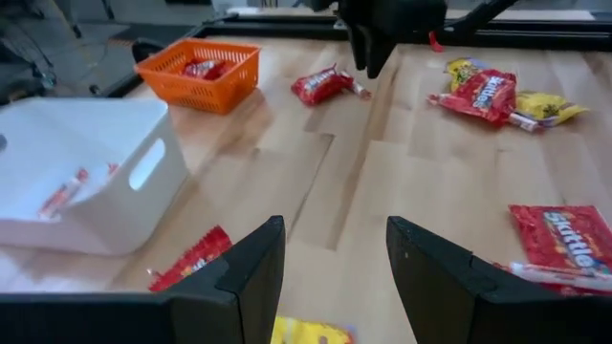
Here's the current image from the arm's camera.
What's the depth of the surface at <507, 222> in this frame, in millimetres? Roughly 266 mm.
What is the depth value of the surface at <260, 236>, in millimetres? Roughly 87 mm.
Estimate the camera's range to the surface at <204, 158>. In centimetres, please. Roughly 37.0 cm.
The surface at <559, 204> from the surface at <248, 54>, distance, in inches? Roughly 16.5 in.
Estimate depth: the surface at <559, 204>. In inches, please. Roughly 10.8 in.
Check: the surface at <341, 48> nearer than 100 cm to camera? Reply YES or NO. YES.
